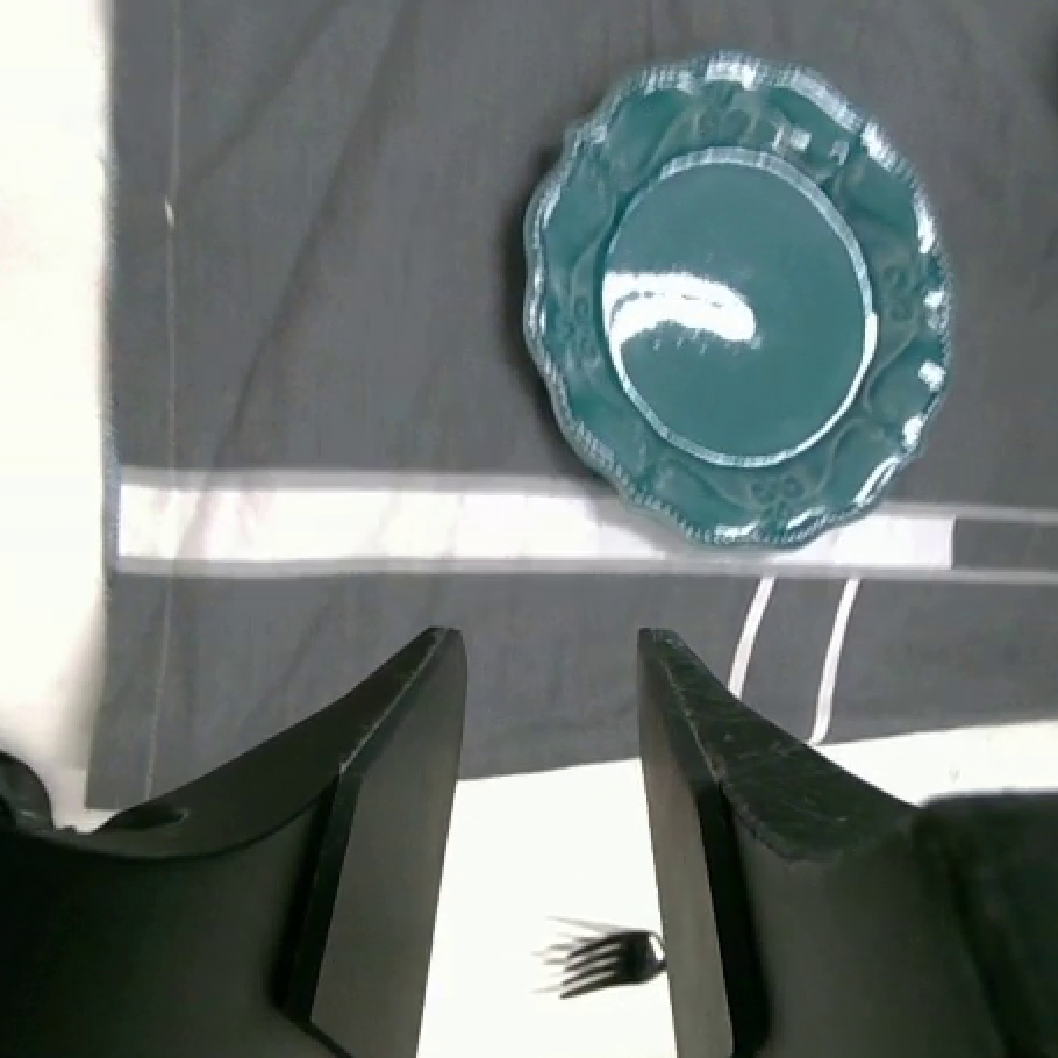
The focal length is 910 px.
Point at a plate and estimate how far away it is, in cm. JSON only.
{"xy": [738, 326], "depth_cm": 39.2}
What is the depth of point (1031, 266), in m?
0.452
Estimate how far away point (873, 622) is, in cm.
42.9
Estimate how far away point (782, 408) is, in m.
0.401
